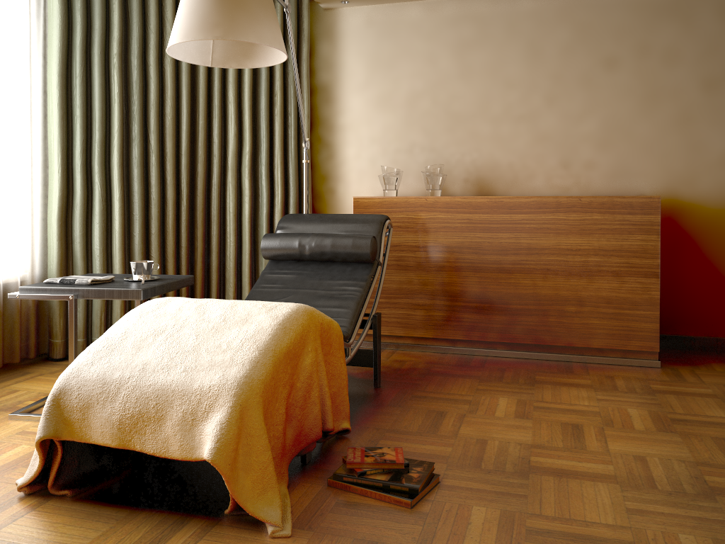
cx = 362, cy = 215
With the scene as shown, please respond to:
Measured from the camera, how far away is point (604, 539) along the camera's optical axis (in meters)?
1.57

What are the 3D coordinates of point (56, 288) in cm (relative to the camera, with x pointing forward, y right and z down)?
(244, -119, 28)

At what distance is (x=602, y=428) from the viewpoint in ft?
7.75

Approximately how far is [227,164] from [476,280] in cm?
165

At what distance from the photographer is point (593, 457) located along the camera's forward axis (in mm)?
2093

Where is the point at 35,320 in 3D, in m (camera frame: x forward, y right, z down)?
(3.29, -1.72, 0.55)

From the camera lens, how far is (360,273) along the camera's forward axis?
2923 mm

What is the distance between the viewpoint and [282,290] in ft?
9.50

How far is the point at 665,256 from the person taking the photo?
12.0 feet

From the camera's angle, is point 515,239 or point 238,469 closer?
point 238,469

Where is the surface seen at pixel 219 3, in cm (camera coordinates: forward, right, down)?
(219, -50, -74)

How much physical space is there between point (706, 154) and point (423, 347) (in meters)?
1.96

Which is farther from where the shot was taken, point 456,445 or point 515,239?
point 515,239

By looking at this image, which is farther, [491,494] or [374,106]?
[374,106]

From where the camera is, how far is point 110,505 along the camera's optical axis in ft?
5.73

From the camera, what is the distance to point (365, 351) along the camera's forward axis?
115 inches

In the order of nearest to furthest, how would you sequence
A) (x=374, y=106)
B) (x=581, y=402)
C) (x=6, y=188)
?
(x=581, y=402), (x=6, y=188), (x=374, y=106)

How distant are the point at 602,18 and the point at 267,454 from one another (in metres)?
3.22

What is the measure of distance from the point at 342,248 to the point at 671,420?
5.04ft

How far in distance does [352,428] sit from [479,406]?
60cm

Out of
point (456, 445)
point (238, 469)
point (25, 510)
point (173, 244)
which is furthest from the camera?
point (173, 244)

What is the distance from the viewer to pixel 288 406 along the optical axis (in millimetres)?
1904

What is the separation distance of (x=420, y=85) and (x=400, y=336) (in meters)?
1.60
